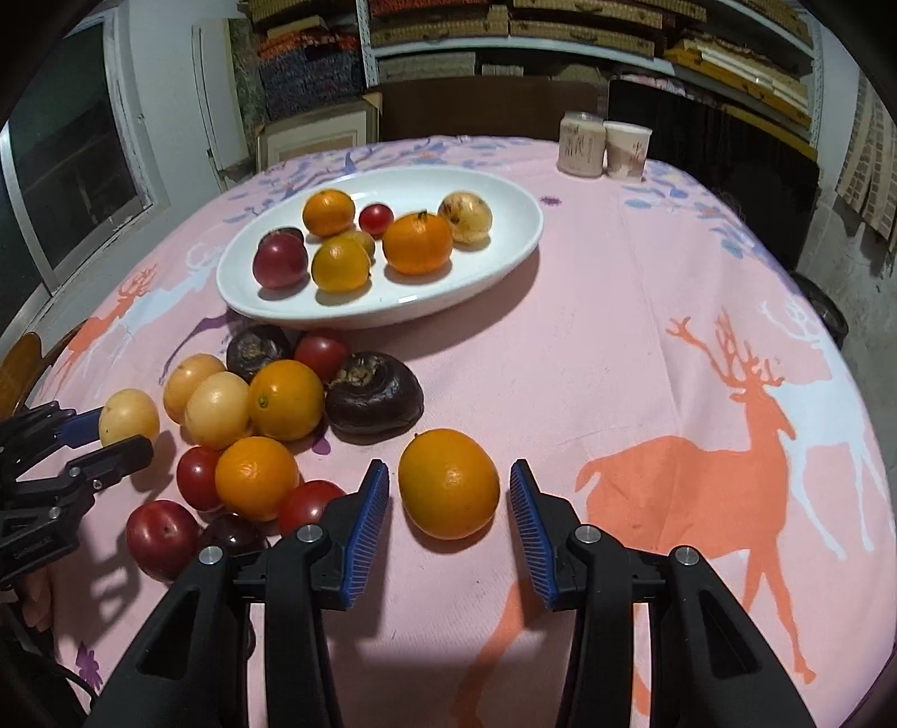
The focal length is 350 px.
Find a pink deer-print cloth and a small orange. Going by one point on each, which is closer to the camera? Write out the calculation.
Pink deer-print cloth: pixel (672, 336), depth: about 17.7 cm
Small orange: pixel (448, 483), depth: about 10.9 cm
Depths: 10.9 < 17.7
Closer: small orange
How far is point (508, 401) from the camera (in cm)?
16.3
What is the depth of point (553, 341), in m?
0.187
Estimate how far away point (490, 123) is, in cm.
102.4
